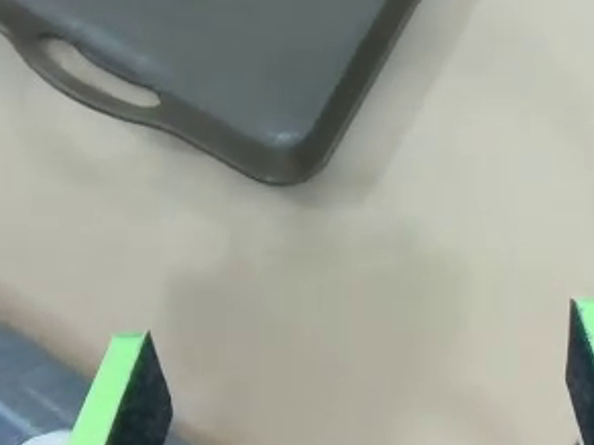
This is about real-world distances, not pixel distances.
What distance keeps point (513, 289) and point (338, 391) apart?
0.388 feet

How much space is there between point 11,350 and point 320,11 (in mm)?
264

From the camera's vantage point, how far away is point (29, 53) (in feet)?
1.307

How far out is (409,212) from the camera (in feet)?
1.394

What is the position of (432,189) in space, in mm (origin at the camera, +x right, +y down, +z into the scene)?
(78, -18, 424)

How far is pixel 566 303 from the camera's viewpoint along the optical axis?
16.65 inches

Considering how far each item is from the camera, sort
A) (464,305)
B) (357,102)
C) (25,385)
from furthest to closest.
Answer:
(464,305)
(357,102)
(25,385)

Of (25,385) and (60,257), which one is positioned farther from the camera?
(60,257)

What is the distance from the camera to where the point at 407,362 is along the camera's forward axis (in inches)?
16.76

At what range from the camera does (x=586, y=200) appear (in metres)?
0.422

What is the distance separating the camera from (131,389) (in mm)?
130

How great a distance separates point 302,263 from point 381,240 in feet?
0.156

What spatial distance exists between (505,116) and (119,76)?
23.0 cm

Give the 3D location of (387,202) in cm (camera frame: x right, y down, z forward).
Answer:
(5.2, -1.1, 42.5)

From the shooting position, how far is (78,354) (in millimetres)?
432

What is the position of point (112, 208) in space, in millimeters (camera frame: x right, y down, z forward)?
(-109, -7, 430)

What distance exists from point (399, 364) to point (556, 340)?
3.76 inches

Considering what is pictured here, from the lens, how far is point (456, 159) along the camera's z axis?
42.4 centimetres

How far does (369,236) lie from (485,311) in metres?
0.082

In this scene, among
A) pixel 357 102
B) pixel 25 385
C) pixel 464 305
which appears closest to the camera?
pixel 25 385

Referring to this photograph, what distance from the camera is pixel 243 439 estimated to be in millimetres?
429

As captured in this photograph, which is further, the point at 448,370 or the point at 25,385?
the point at 448,370
